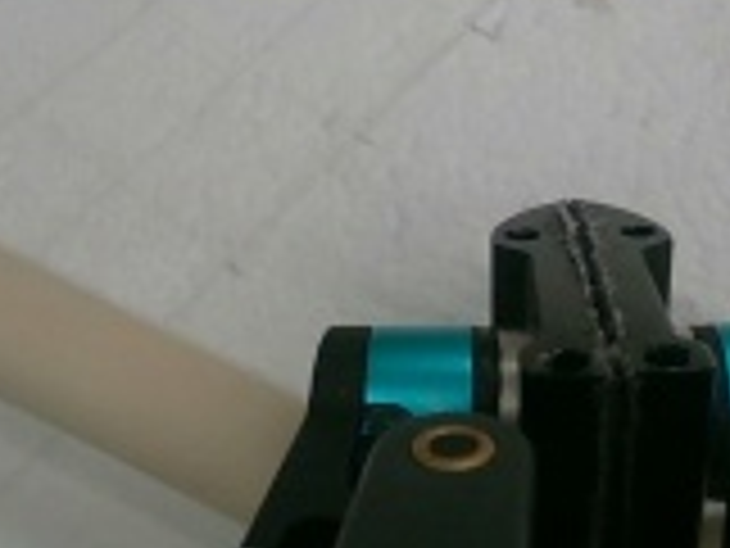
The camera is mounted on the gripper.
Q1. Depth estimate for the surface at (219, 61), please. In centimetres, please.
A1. 13.6

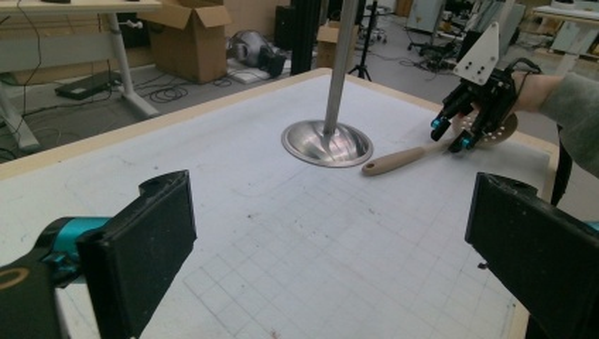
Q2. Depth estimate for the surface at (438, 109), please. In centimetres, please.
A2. 68.3

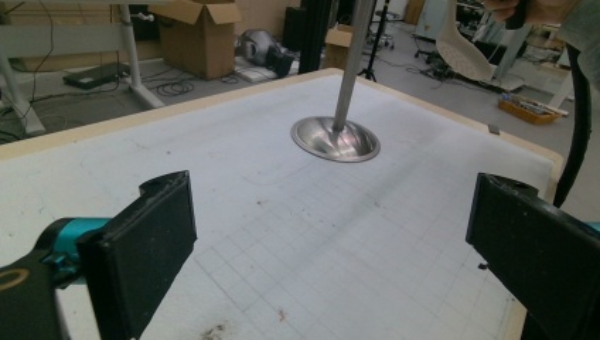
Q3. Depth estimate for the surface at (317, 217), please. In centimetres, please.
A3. 35.3

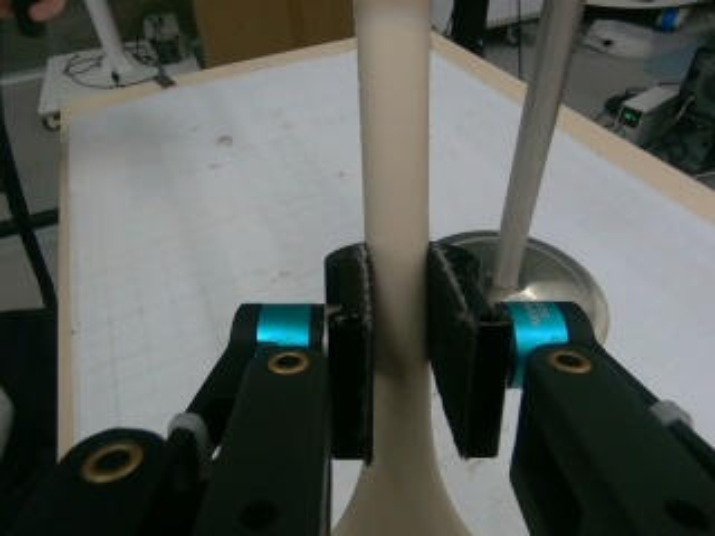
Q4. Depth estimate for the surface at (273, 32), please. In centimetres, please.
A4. 191.4

